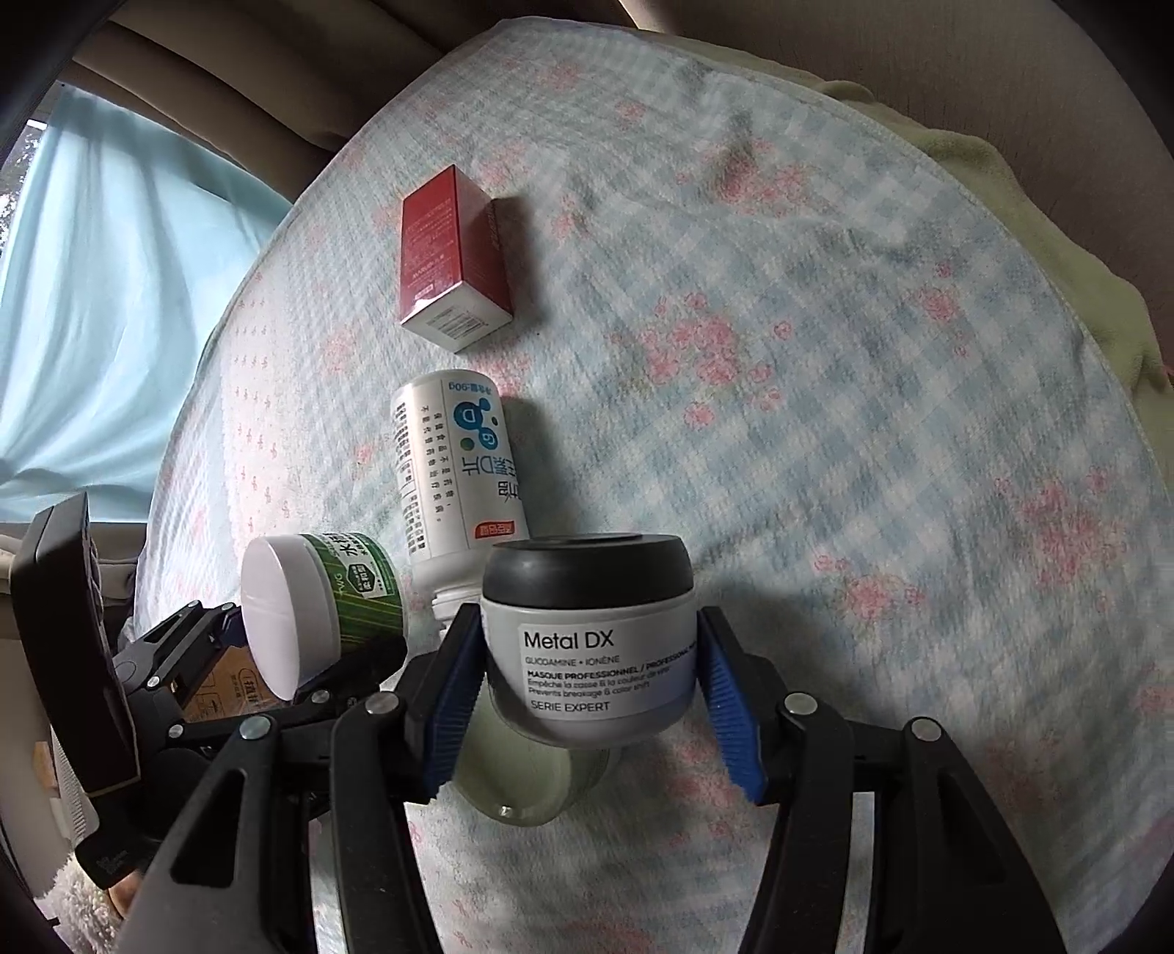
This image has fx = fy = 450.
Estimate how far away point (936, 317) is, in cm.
11.5
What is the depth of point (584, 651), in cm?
8.7
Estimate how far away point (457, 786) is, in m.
0.153
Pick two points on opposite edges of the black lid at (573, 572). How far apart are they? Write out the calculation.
Real size ≈ 4.7 cm
Edge pixels: (484, 576), (690, 567)
Apparent size = √((690 - 484)² + (576 - 567)²) = 206 px
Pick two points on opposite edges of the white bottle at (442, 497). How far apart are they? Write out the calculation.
Real size ≈ 4.7 cm
Edge pixels: (401, 504), (517, 487)
Apparent size = √((517 - 401)² + (504 - 487)²) = 117 px
